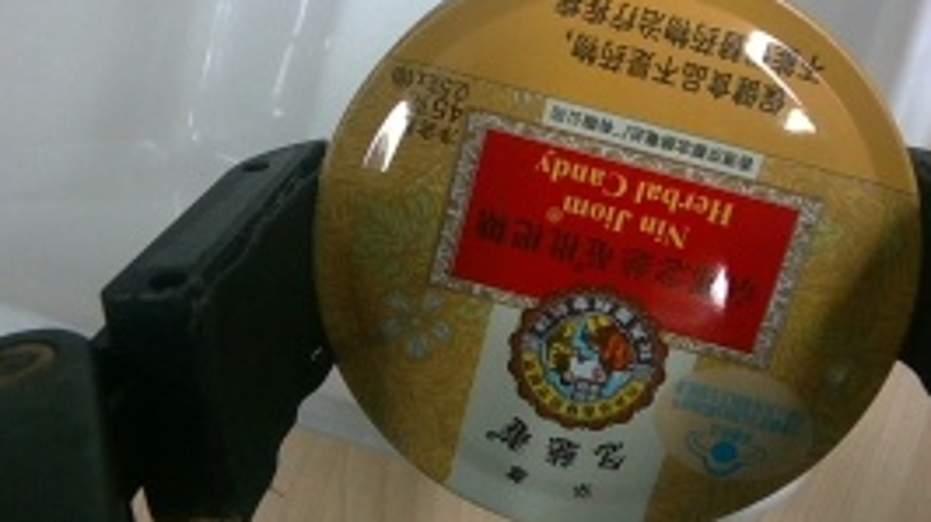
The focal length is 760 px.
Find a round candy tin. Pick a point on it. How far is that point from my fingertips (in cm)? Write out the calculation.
Where the fingertips would meet: at (604, 212), depth ≈ 11.2 cm
Round candy tin: at (614, 246), depth ≈ 8.0 cm
Ahead = object depth - fingertip depth = 8.0 - 11.2 = -3.2 cm
Right of the fingertips ≈ -0.2 cm
Down from the fingertips ≈ 0.2 cm
Straight-line distance = sqrt(ahead^2 + right^2 + down^2) = sqrt((-3.2)^2 + (-0.2)^2 + 0.2^2) = 3.2 cm
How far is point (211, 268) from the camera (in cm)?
6.8
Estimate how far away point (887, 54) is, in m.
0.118
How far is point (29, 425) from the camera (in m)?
0.057
